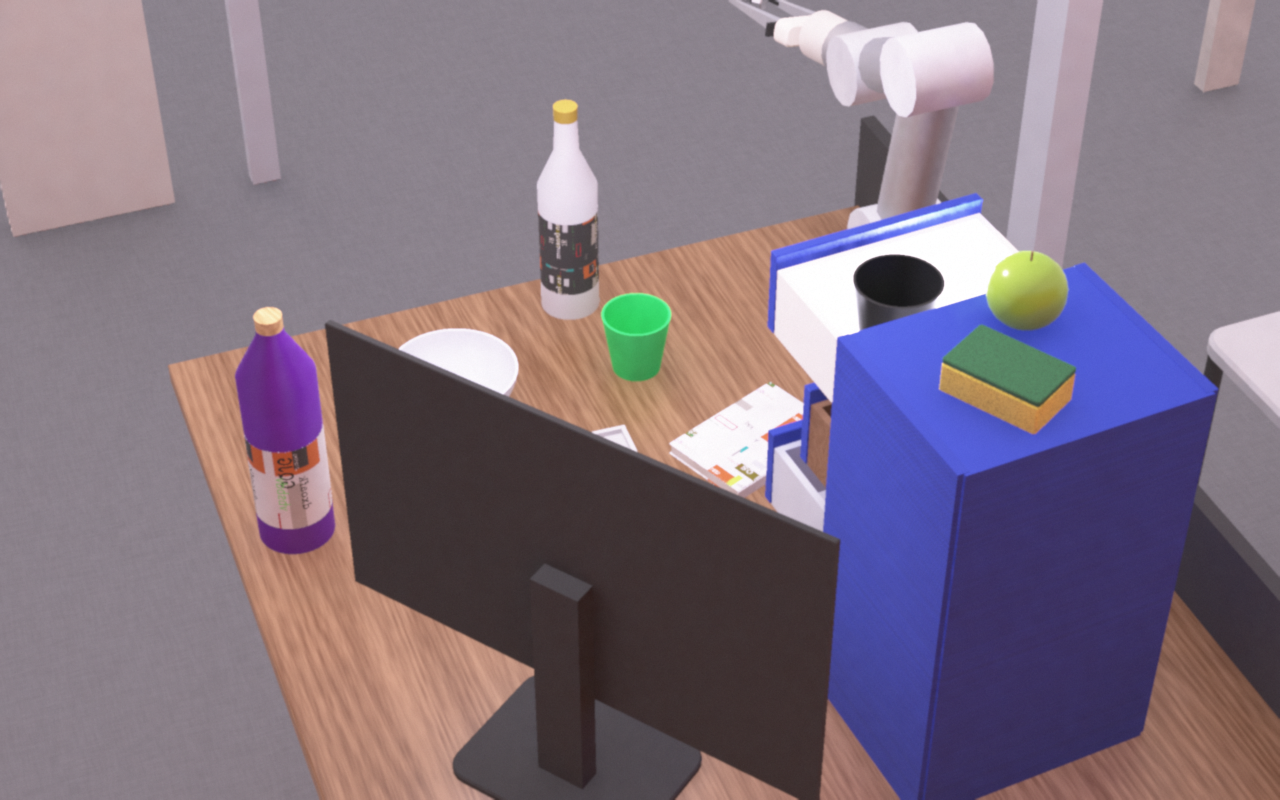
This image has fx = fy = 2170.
From the camera's viewpoint, the farther of the sponge at pixel [1007, 378] and the cup at pixel [636, 334] is the cup.
From the camera's viewpoint, the farther of point [441, 606] and the book at pixel [738, 440] is the book at pixel [738, 440].
In this image, the bottle at pixel [568, 223] is behind point [1021, 396] by roughly 0.81 metres.
Between point [293, 282] and point [625, 262], the one that comes first in depth is point [625, 262].
